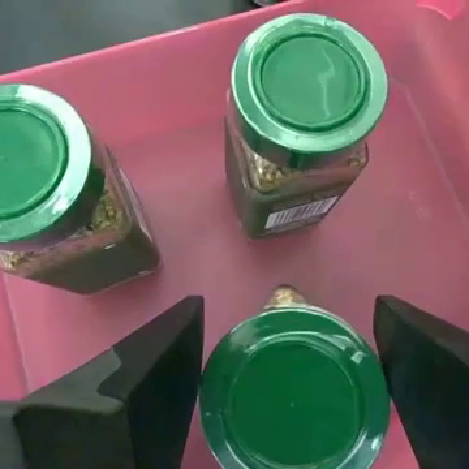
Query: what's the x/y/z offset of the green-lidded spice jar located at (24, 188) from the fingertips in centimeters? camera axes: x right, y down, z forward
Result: [-7.0, -3.2, 0.0]
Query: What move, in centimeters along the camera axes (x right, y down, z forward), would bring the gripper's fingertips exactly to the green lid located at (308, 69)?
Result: [0.6, -6.7, 0.9]
